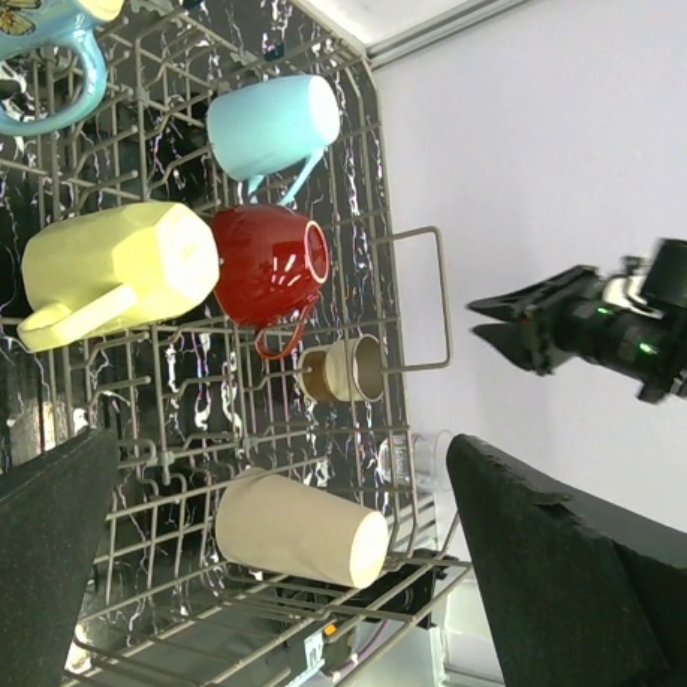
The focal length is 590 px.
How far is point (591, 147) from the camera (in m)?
0.795
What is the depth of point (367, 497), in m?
0.795
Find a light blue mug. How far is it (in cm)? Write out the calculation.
Location: (279, 123)
Edges: (215, 158), (338, 126)
Size in the image = sqrt((338 - 215)^2 + (158 - 126)^2) = 127 px
Real size: about 11.8 cm
Depth = focal length * real size / size in the image = 590 * 11.8 / 127 = 54.8 cm
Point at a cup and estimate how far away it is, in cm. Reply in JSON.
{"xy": [276, 261], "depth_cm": 49.6}
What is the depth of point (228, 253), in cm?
49.7
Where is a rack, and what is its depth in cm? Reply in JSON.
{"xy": [199, 410], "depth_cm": 56.6}
